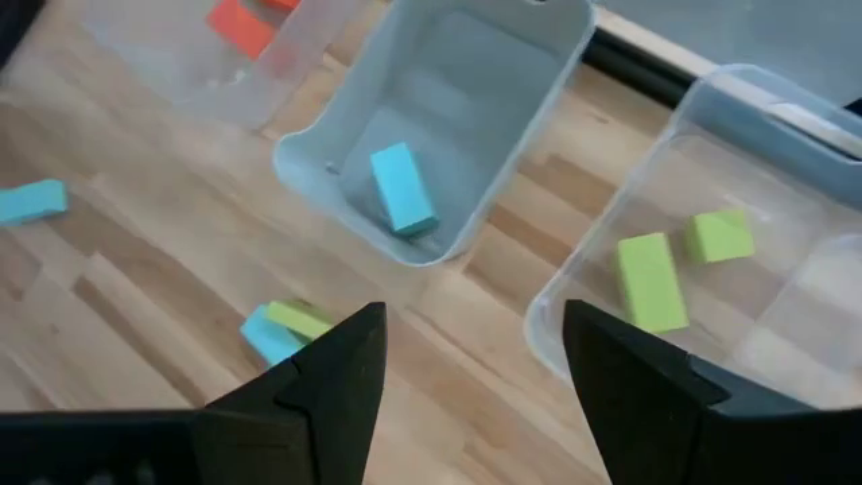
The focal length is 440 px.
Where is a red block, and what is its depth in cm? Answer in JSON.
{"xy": [232, 20], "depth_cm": 36.3}
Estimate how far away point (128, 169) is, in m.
0.407
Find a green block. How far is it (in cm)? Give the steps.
Position in the image: (644, 260)
Endpoints: (637, 237), (662, 331)
Size in pixels = sqrt((662 - 637)**2 + (331 - 237)**2) = 97 px
True size ~ 6.0 cm
Depth = focal length * true size / size in pixels = 440 * 6.0 / 97 = 27.2 cm
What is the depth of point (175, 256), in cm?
38.6
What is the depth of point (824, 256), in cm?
28.7
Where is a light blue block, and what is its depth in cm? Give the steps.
Position in the image: (406, 197)
Endpoints: (387, 149), (418, 232)
Size in pixels = sqrt((418 - 387)**2 + (232 - 149)**2) = 89 px
True size ~ 6.6 cm
Depth = focal length * true size / size in pixels = 440 * 6.6 / 89 = 32.6 cm
